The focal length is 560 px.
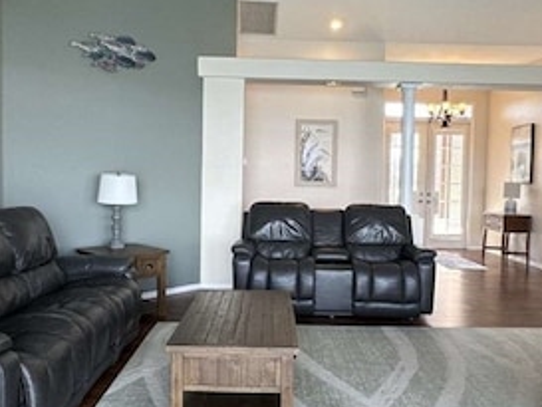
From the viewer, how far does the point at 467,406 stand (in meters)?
3.03

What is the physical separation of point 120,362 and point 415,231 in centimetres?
374

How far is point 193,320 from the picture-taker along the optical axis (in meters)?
2.96

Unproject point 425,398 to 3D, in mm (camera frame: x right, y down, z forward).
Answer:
(857, 1077, 3126)

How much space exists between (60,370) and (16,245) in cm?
133

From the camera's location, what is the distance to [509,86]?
615 cm

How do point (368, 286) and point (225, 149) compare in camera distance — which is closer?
point (368, 286)

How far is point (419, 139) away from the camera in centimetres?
990

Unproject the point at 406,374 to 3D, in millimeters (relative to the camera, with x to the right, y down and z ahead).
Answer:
(835, 1057, 3495)

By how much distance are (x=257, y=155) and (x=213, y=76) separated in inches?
85.1

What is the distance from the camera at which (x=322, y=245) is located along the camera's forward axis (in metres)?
5.41

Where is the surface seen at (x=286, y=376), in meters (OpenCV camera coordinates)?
(0.07, 0.80, 2.60)

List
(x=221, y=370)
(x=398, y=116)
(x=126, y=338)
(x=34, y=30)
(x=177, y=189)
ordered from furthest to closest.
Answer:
1. (x=398, y=116)
2. (x=177, y=189)
3. (x=34, y=30)
4. (x=126, y=338)
5. (x=221, y=370)

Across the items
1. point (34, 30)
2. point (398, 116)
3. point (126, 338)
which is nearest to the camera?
point (126, 338)

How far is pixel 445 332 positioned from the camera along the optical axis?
4.45 meters

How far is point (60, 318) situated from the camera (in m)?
2.92

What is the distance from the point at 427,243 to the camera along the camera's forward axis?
9.76 metres

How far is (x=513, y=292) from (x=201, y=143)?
368cm

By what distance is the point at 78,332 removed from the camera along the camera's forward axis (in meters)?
2.84

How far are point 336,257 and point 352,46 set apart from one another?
3.32 meters

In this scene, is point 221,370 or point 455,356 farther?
point 455,356

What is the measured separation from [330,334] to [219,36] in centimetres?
336

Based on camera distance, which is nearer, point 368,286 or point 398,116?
point 368,286
